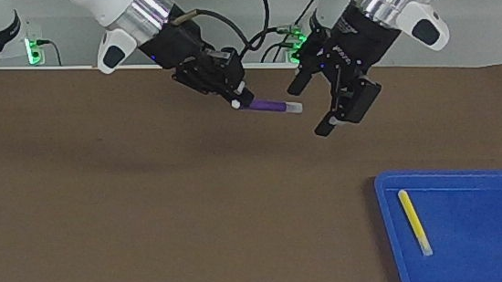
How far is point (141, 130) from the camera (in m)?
1.140
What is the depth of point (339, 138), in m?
1.137
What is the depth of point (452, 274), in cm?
95.9
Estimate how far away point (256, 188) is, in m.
1.062
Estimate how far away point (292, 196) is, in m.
1.050
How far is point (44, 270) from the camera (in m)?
0.957
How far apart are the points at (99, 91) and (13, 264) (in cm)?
43.0
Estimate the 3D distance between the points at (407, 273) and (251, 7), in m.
1.224
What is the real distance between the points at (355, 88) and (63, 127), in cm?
62.3
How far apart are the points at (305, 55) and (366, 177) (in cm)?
36.9
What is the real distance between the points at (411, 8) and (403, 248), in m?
0.468
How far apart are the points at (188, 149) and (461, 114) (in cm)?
58.3
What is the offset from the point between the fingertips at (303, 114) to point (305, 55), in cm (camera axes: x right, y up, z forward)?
0.0, 8.4, -1.0
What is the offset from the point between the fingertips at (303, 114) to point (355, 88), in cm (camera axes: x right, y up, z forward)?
4.2, 2.1, -10.0
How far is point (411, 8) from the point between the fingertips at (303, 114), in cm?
20.7
